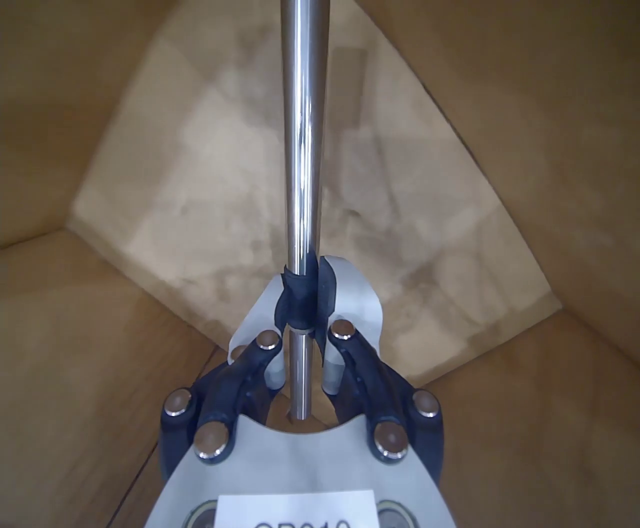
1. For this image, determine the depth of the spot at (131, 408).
5.2 inches
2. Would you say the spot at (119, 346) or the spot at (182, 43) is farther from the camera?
the spot at (119, 346)
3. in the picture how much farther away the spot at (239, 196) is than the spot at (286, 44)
2.8 inches
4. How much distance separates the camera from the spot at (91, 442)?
4.3 inches
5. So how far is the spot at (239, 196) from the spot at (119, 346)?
4.7 inches
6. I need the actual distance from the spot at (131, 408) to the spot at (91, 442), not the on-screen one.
0.9 inches
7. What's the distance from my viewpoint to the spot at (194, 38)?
4.5 inches
